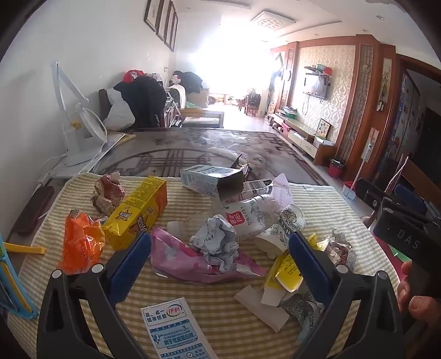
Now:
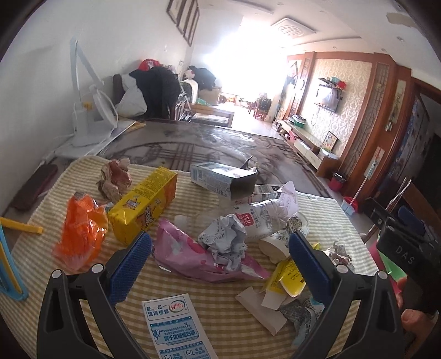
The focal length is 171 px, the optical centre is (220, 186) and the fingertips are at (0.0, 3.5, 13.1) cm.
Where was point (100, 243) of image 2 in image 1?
[98, 256]
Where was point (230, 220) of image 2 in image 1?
[216, 221]
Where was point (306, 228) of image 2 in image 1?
[302, 220]
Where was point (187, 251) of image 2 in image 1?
[180, 256]
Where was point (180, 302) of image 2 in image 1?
[176, 306]
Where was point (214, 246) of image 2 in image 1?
[205, 248]
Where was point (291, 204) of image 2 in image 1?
[285, 197]
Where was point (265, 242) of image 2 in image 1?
[259, 239]
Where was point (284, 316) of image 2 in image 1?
[287, 312]
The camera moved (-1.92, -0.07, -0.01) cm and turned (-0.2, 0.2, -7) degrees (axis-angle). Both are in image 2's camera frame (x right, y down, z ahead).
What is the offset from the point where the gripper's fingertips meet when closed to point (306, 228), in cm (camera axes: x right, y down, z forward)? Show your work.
In image 1: (302, 220)
Lens distortion: too large to triangulate
Depth by eye: about 25.8 cm
Right of the camera: about 14.6 cm
Down from the camera: about 7.2 cm
Offset = (right, down, depth) - fingertips = (14.6, 7.2, 25.8) - (0.0, 3.5, 13.1) = (14.6, 3.7, 12.7) cm
Would closing now pinch that exact spot? no
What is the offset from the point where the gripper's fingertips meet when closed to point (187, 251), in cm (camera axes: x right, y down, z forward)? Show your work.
In image 1: (180, 256)
Lens distortion: too large to triangulate
Depth by eye: about 18.8 cm
Right of the camera: about -3.9 cm
Down from the camera: about 7.7 cm
Offset = (right, down, depth) - fingertips = (-3.9, 7.7, 18.8) - (0.0, 3.5, 13.1) = (-3.9, 4.2, 5.7) cm
Would closing now pinch that exact spot? no
